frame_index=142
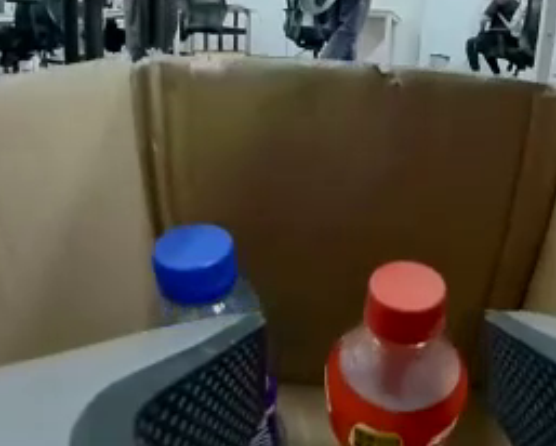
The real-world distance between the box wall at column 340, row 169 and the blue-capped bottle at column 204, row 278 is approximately 10.8 cm.
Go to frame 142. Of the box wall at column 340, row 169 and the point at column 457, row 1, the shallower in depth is the box wall at column 340, row 169.
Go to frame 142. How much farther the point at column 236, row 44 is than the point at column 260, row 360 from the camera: 343.1 cm.
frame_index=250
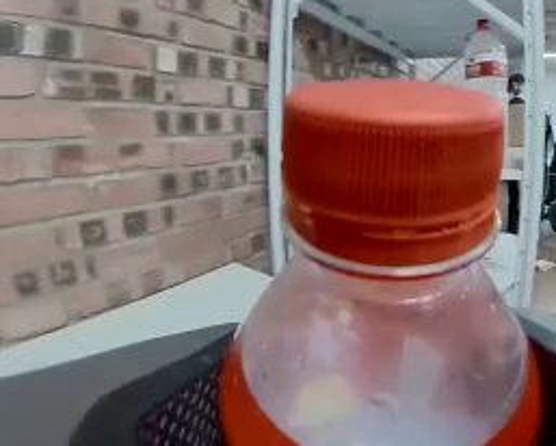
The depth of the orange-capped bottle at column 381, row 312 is 6.8 cm.
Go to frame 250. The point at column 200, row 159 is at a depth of 72.4 cm.
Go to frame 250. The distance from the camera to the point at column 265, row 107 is 82.4 cm.
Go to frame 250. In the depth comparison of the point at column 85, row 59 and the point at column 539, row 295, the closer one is the point at column 85, row 59.
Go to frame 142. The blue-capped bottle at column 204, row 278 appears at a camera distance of 15.5 cm.
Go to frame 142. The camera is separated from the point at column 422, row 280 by 12.1 cm.
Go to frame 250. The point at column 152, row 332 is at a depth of 58.9 cm.
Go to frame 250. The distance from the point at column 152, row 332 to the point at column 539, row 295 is 214.1 cm.
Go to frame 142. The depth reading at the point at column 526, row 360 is 6.5 cm.
